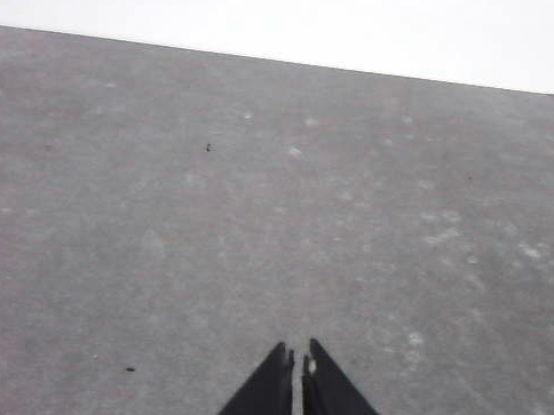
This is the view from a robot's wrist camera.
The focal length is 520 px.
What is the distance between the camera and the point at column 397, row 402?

It's about 9.8 in away.

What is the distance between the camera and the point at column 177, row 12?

It's about 26.4 in away.

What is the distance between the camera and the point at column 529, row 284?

It's about 13.5 in away.

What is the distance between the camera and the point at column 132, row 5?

It's about 26.3 in away.

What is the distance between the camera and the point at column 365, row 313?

It's about 11.9 in away.

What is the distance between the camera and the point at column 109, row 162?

It's about 16.5 in away.

